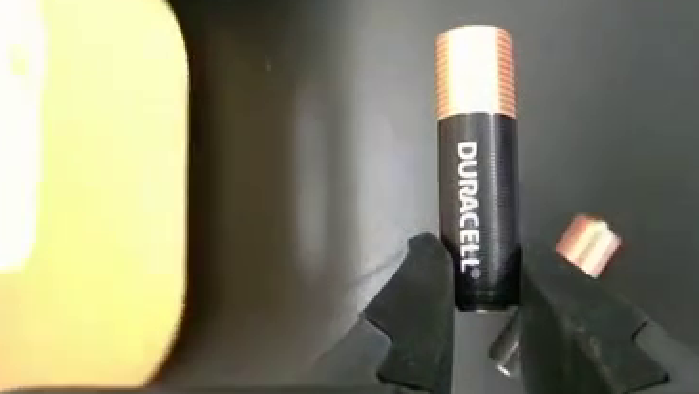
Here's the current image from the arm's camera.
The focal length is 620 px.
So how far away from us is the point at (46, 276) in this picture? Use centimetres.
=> It's 15.8 cm away.
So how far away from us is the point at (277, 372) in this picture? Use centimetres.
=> It's 20.9 cm away.
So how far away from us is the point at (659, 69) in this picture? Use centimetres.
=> It's 18.0 cm away.
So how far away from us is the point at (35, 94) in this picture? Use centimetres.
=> It's 15.4 cm away.
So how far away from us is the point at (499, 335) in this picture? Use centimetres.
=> It's 18.4 cm away.
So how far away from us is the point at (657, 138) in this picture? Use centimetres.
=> It's 17.8 cm away.
